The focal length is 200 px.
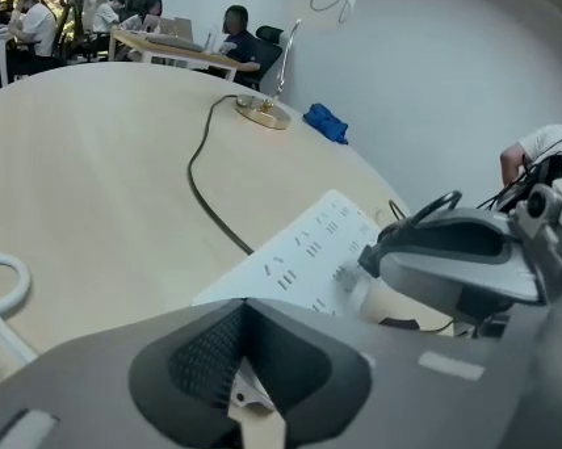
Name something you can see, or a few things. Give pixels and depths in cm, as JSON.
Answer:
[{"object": "strip", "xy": [311, 255], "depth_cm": 16.1}]

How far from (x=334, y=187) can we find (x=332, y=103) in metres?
1.630

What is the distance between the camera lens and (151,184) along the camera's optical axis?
6.49 inches

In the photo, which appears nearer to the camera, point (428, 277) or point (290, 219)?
point (428, 277)

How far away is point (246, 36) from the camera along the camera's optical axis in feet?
4.024

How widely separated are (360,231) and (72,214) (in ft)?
0.907

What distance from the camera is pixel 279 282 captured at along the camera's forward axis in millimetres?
130

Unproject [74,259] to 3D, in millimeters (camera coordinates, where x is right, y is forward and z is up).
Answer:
(-138, 92, -28)

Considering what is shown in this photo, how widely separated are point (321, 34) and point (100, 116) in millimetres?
2064

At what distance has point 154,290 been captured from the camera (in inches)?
4.47

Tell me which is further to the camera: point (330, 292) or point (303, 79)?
point (303, 79)

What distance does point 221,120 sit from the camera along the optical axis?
1.095ft

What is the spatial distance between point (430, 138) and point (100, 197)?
1.859 meters

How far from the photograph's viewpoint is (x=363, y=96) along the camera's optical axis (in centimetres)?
143.3

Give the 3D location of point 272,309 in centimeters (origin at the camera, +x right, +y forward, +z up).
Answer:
(-0.4, 10.1, -4.4)

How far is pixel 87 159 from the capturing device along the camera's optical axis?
0.453 ft

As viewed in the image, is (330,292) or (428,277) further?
(330,292)

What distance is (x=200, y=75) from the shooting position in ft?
1.679
